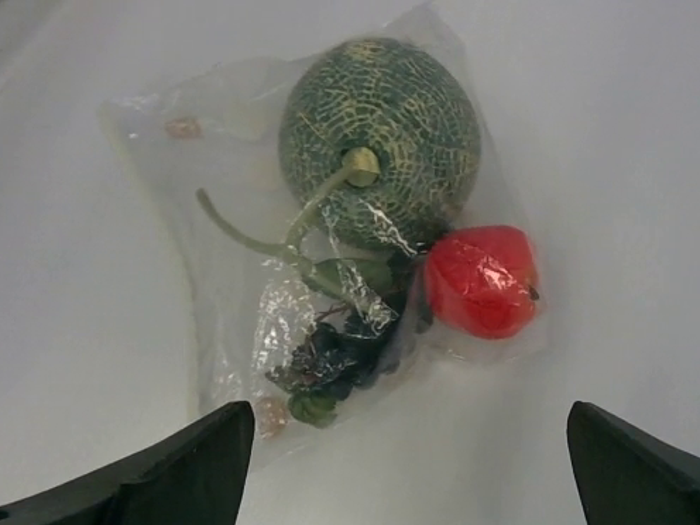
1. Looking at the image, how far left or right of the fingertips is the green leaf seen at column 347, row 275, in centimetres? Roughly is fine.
4 centimeters left
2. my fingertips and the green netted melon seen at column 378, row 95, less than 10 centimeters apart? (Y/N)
N
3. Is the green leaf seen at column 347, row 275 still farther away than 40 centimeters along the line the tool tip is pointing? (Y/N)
N
